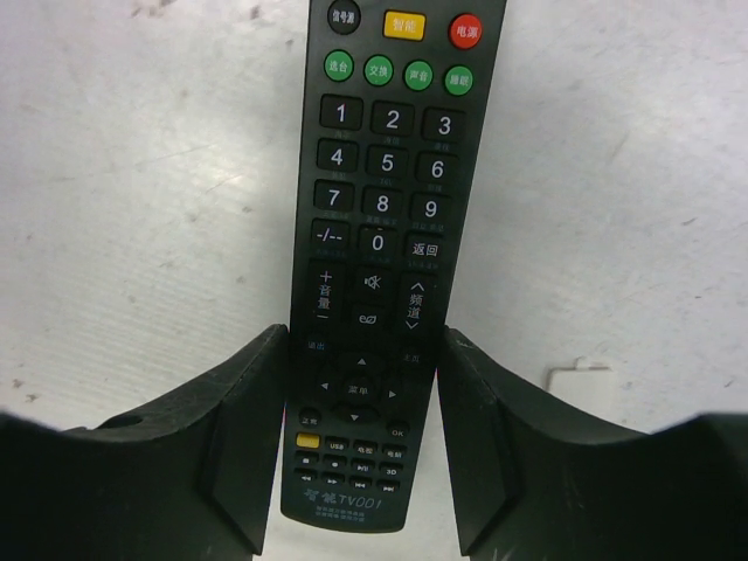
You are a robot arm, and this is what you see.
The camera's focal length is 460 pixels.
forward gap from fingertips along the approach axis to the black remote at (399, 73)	3.0 cm
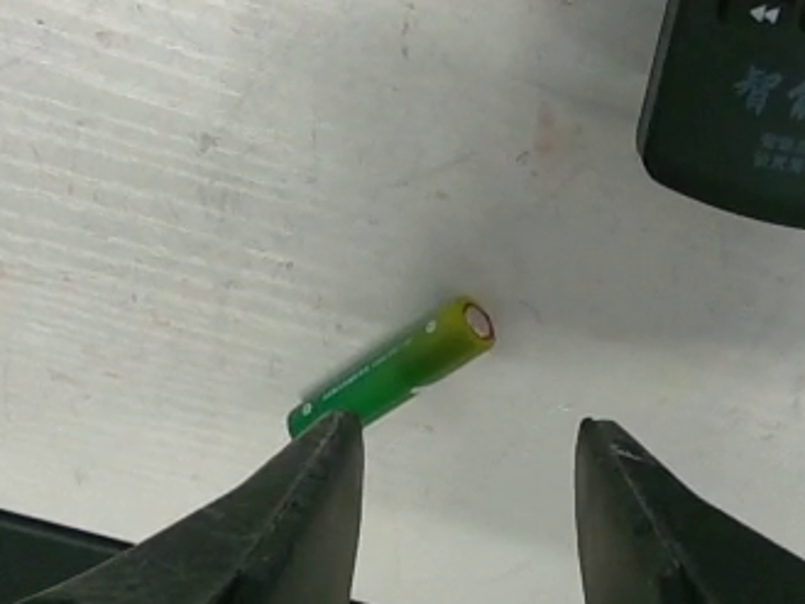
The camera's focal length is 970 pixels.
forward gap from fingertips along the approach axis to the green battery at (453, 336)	2.0 cm
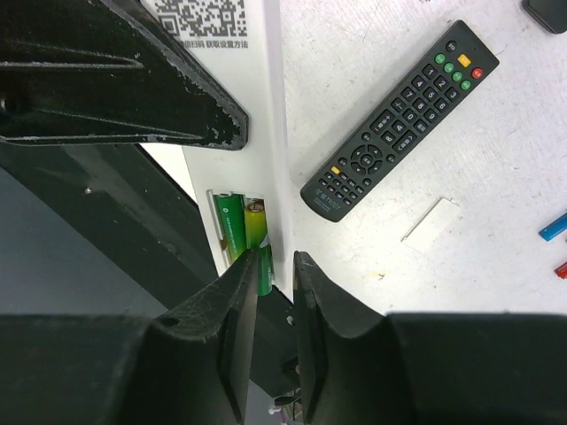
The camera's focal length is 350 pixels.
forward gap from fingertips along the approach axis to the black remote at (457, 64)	17.1 cm
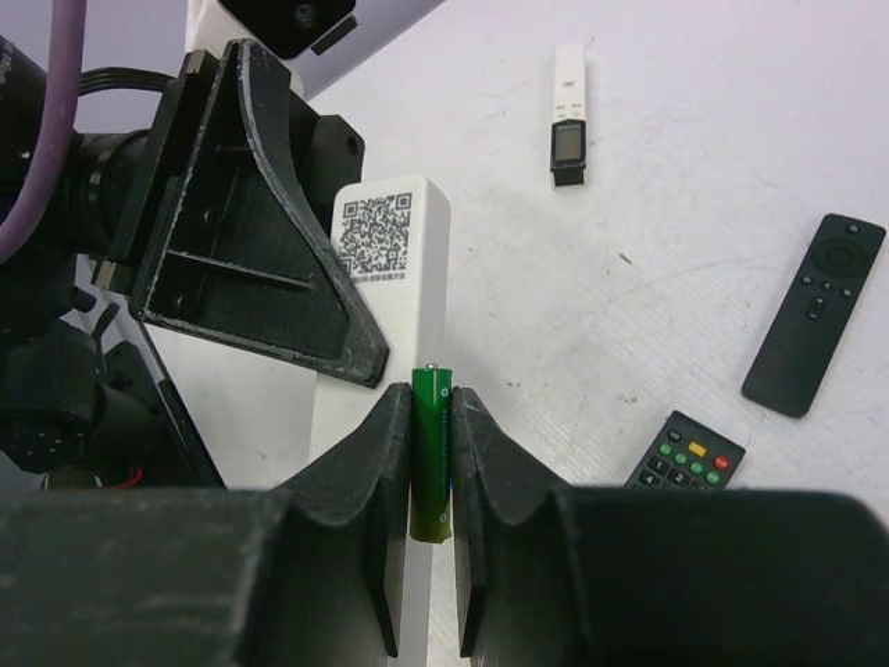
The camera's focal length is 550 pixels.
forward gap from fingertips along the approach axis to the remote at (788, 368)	12.0 cm
